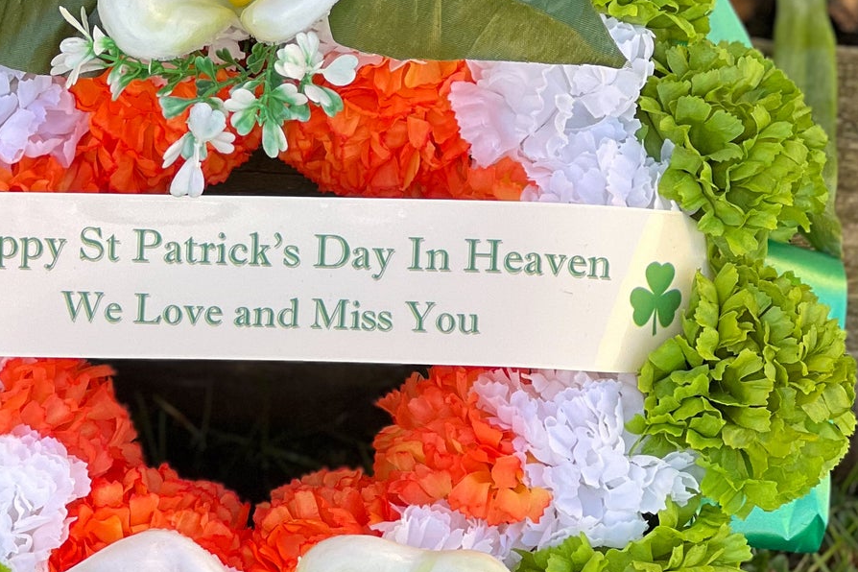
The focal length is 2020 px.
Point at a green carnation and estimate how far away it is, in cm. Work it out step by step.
Pixel: (751, 388)
Edges: (749, 260), (751, 507)
Size in the image = sqrt((751 - 749)^2 + (507 - 260)^2) = 247 px
Physical size ≈ 7.7 cm
Distance from the camera = focal length * physical size / size in the image = 2020 * 7.7 / 247 = 63.0 cm
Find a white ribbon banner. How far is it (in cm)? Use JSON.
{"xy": [261, 276], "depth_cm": 64.3}
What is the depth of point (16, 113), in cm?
64.7
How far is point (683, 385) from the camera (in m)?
0.623
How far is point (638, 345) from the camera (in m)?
0.639
